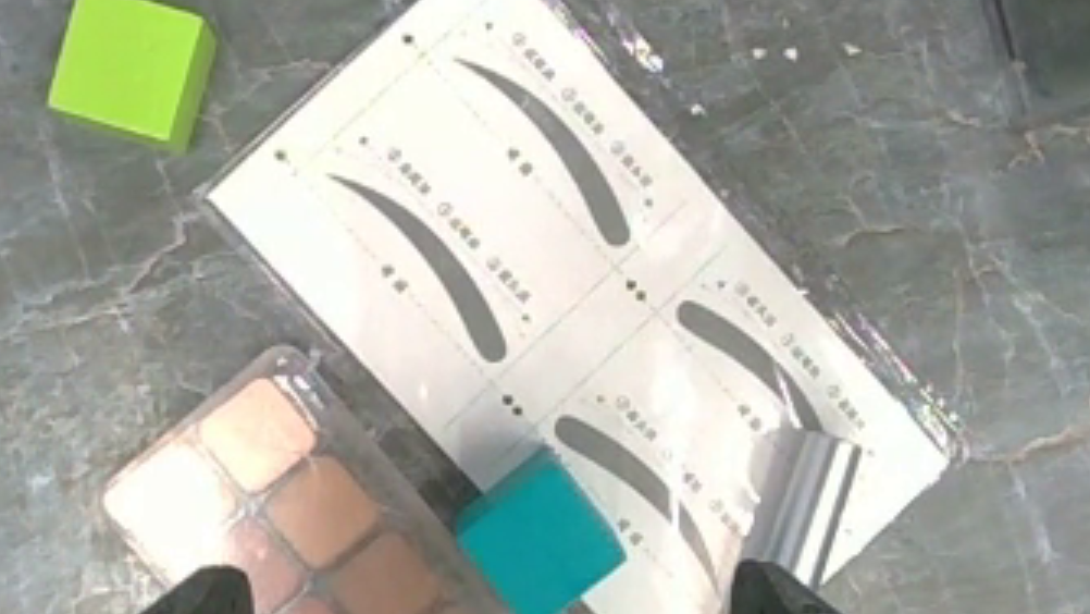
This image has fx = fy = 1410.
**Cropping steadily from the right border, which object starts losing pixels first: the green cube at 132,73 or the teal cube at 536,533?**
The teal cube

**Which side of the green cube at 132,73, left or right from the camera's view, can a gripper come in from sideways with no risk of bumping the teal cube at 536,533?**
Left

**If paint floods the photo upward from the bottom, does the teal cube at 536,533 stay clear of it longer than the green cube at 132,73?**
No

